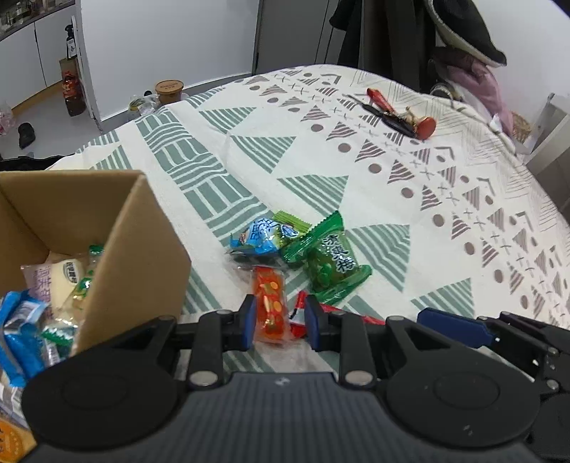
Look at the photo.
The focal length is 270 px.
- The cardboard box @ (135, 249) vs the patterned bedspread @ (356, 171): is the first one farther from the camera? True or false?
= false
- am i right that pixel (247, 180) is further from camera than pixel (376, 407)
True or false?
= true
- does pixel (318, 94) exceed 20 inches in distance from the camera
True or false?
= false
- From where the camera stands, is pixel (390, 423) or pixel (295, 269) closer?
= pixel (390, 423)
- Measure the straight-line distance from the cardboard box @ (135, 249) to the patterned bedspread @ (356, 171). I need it in inches. No need to be exact. Digits only.
= 9
- camera to pixel (452, 190) distance pls
I need it in inches. No need to be exact. Digits only.
= 11
- Guess how far pixel (318, 95) is from the lens. I need it in inches. No need to be exact. Digits only.
= 15
